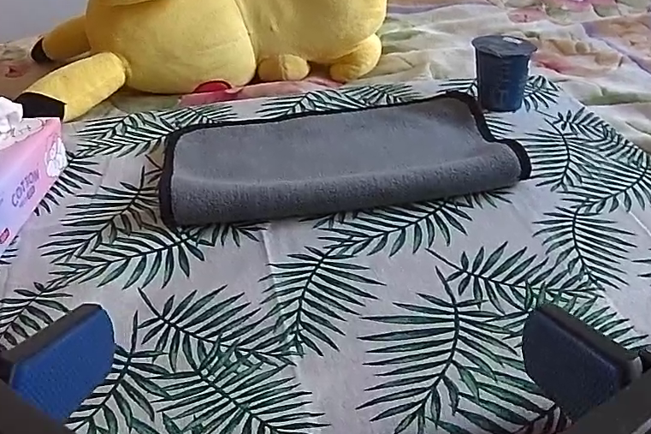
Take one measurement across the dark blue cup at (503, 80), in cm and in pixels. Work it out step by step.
Real size ≈ 8.0 cm
Endpoints: (503, 34), (503, 111)
Apparent size = 111 - 34 = 77 px
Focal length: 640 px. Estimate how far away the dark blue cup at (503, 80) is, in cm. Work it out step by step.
Depth = focal length × real size / apparent size = 640 × 8.0 / 77 = 66.5 cm
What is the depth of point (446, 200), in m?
0.487
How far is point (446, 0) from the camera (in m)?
1.040
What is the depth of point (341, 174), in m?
0.498
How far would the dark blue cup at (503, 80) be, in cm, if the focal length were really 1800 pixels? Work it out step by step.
Depth = focal length × real size / apparent size = 1800 × 8.0 / 77 = 187.0 cm
